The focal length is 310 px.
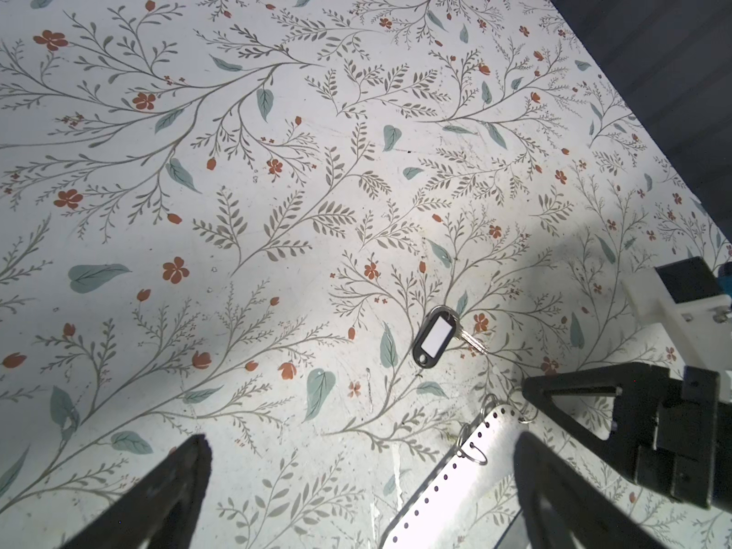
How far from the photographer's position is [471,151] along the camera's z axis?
12.93 inches

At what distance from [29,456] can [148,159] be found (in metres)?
0.18

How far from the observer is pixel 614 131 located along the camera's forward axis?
421 millimetres

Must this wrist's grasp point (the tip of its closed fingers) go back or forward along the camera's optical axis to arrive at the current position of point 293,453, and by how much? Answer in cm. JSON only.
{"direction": "forward", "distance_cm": 10.7}

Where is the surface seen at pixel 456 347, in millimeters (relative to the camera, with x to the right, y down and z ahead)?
(75, 57, 259)

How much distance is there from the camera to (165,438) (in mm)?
183

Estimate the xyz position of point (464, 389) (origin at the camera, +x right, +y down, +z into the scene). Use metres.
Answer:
(0.079, 0.087, 0.251)

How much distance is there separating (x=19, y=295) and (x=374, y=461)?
24.3 cm

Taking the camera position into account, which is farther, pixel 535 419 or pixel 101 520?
pixel 535 419

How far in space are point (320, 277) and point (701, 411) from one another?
0.771 ft

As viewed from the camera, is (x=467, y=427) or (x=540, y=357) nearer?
(x=467, y=427)

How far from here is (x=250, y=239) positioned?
0.761 feet

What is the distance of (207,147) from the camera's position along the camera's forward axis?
24.2 centimetres

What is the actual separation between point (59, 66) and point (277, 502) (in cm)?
32.9

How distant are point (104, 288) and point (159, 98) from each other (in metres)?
0.15

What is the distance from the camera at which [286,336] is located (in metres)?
0.22

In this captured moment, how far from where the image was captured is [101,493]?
0.17 metres

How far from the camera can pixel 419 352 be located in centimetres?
24.5

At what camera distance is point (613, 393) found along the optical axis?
8.91 inches

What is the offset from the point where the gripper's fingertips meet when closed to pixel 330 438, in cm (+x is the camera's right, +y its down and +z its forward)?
(-2.2, 5.4, 11.6)

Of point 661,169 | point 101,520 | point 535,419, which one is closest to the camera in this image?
point 101,520

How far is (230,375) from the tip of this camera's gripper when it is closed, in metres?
0.14

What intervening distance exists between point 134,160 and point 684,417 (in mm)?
379

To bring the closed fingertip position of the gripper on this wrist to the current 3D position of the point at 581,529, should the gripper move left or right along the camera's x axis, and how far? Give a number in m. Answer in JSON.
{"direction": "right", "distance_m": 0.049}

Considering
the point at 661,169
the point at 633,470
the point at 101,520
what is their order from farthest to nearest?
the point at 661,169
the point at 633,470
the point at 101,520

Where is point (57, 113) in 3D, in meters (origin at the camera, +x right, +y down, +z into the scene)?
(-0.220, -0.107, 0.215)

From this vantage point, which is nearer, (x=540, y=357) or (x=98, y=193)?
(x=98, y=193)
